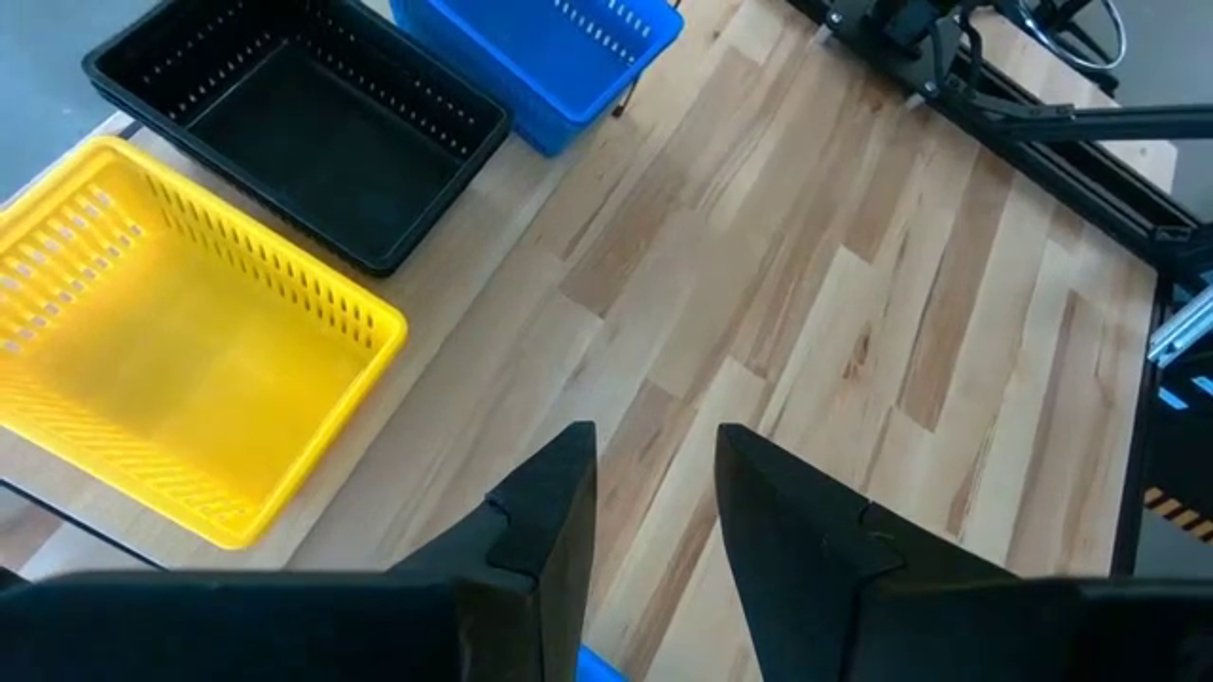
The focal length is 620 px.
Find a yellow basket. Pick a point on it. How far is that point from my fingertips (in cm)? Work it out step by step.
Where the fingertips would meet: pixel (668, 454), depth: about 11.0 cm
Yellow basket: pixel (196, 349), depth: about 34.5 cm
Ahead = object depth - fingertip depth = 34.5 - 11.0 = 23.5 cm
Right of the fingertips: about -24.6 cm
Down from the fingertips: about -1.8 cm
Total distance = sqrt(ahead^2 + right^2 + down^2) = sqrt(23.5^2 + (-24.6)^2 + (-1.8)^2) = 34.1 cm
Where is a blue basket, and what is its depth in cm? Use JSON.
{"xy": [554, 53], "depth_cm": 43.7}
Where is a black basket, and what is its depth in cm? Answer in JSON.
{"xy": [285, 86], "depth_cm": 38.8}
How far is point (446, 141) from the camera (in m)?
0.394
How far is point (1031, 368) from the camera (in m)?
0.535
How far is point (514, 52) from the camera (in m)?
0.428
